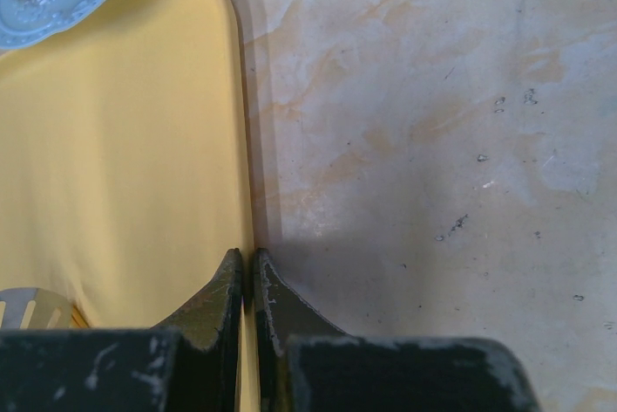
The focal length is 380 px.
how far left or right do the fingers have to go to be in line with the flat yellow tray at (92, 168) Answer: left 8.9 cm
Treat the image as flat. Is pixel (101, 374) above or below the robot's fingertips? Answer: below
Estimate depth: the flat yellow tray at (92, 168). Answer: around 20.6 cm
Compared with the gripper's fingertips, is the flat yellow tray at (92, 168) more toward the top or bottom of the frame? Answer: top
